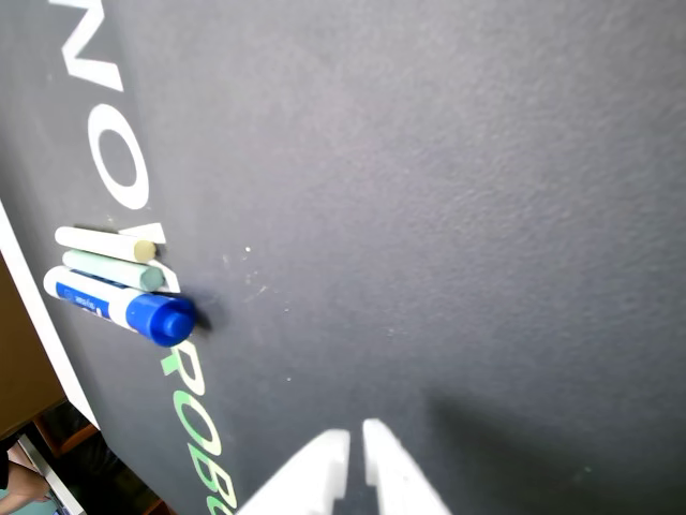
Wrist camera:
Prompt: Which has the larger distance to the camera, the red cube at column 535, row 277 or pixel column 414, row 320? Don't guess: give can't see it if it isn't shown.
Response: can't see it

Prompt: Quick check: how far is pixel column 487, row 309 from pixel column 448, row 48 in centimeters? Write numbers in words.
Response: five centimetres

